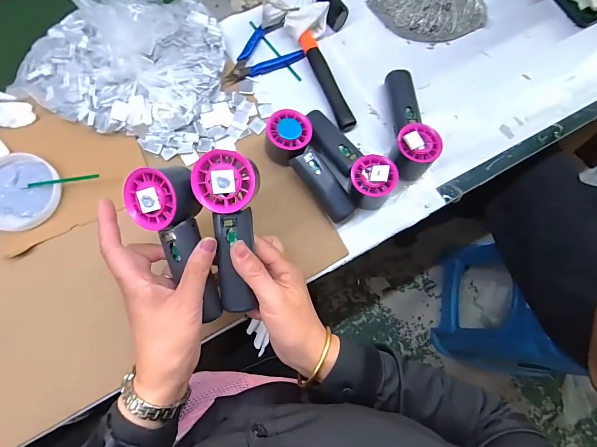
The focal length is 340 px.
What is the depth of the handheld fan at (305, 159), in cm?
43.7
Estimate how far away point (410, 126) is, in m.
0.432
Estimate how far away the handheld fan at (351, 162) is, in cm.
44.0
